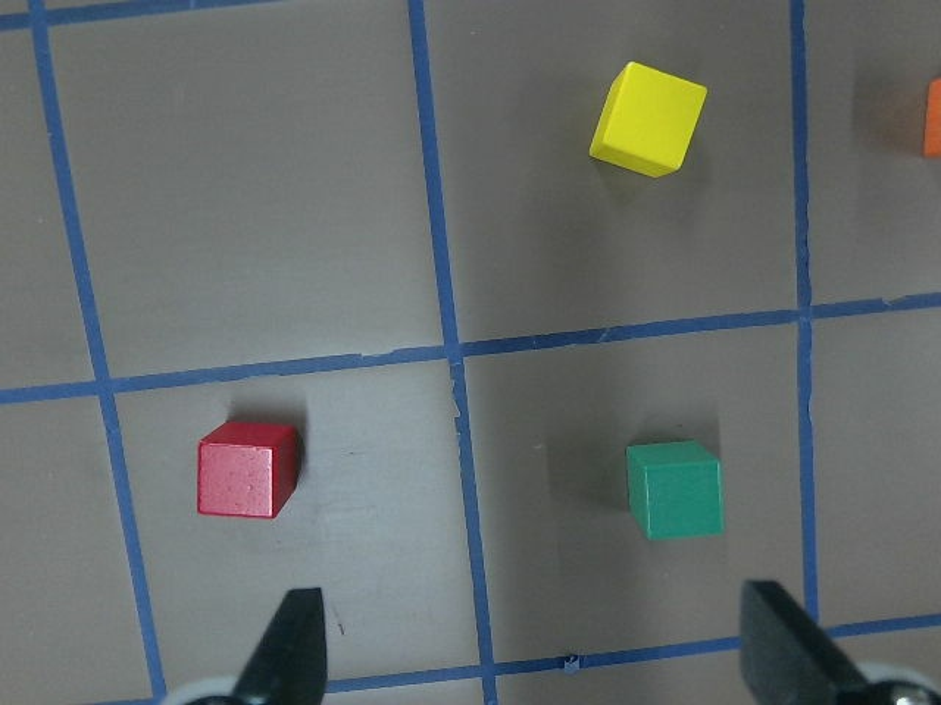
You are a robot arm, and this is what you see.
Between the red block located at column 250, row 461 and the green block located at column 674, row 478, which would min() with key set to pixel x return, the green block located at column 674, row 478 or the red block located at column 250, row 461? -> the red block
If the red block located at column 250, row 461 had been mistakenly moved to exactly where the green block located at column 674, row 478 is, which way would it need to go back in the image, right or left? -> left
